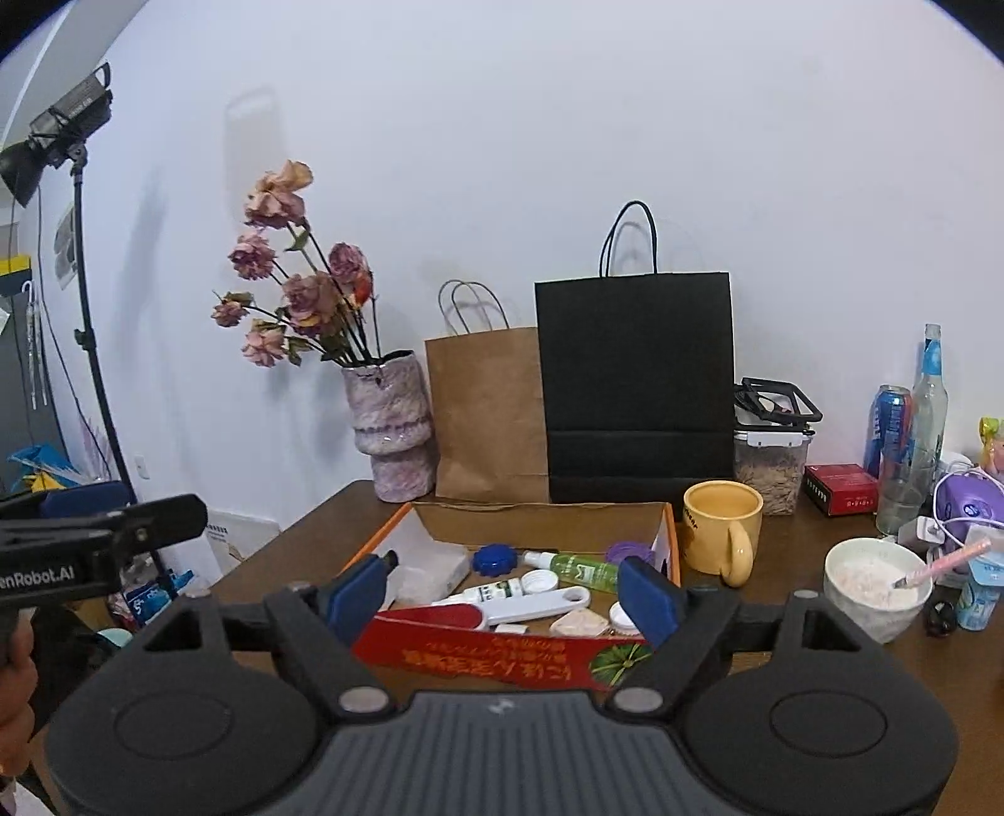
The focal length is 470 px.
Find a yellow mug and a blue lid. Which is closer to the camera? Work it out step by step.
Yellow mug: pixel (722, 525), depth ≈ 45.5 cm
Blue lid: pixel (494, 559), depth ≈ 55.0 cm
Comparison: 45.5 < 55.0
Closer: yellow mug
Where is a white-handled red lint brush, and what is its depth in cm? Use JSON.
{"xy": [502, 612], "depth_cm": 44.7}
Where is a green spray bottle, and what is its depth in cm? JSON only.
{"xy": [575, 565], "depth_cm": 49.6}
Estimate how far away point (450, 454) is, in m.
0.77
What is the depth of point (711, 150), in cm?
50.9
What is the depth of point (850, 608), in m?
0.30
